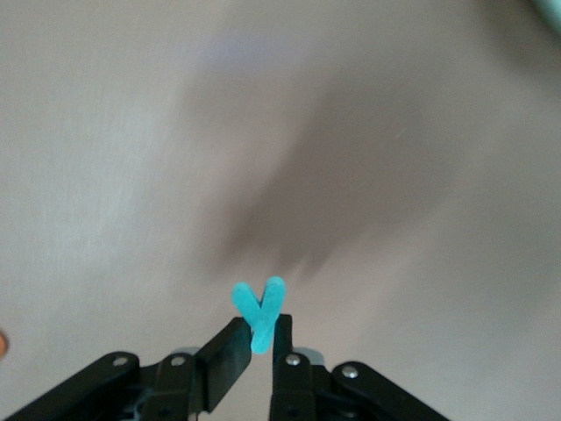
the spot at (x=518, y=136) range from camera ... 21 centimeters
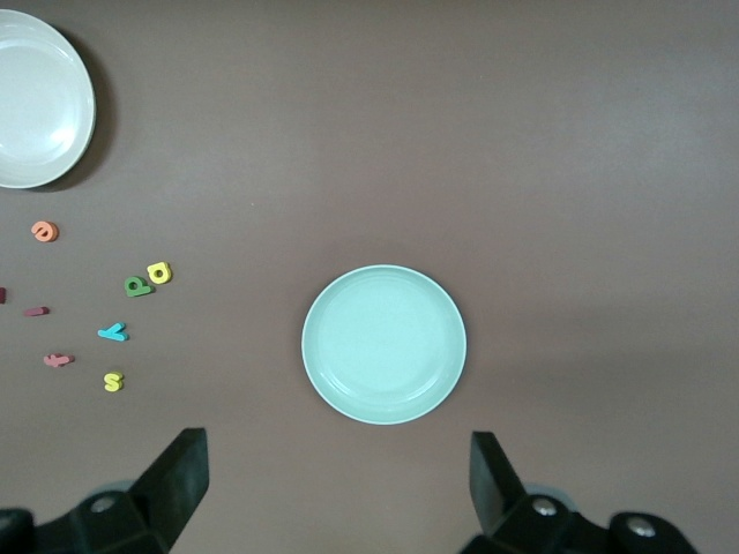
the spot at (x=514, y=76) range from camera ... 51 centimeters
